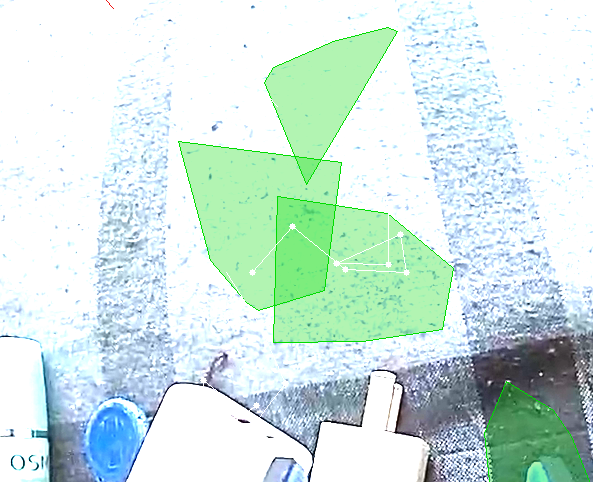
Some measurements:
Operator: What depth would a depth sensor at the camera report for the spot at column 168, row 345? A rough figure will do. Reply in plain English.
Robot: 0.17 metres.
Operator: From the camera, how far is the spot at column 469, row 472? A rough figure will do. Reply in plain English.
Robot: It's 0.13 metres away.
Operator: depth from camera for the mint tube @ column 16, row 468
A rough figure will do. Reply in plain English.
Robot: About 0.15 metres from the camera.
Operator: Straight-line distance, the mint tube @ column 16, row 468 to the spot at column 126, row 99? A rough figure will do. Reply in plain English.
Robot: The distance is about 0.14 metres.
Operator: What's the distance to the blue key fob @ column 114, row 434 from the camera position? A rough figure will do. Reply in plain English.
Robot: Roughly 0.16 metres.
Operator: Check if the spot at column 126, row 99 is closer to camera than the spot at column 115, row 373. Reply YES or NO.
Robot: NO
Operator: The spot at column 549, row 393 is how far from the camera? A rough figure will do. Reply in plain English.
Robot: That's 0.13 metres.
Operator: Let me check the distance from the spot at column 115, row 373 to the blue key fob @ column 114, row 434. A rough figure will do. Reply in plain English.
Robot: roughly 0.02 metres
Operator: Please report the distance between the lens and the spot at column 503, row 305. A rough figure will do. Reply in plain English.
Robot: Looks like 0.14 metres.
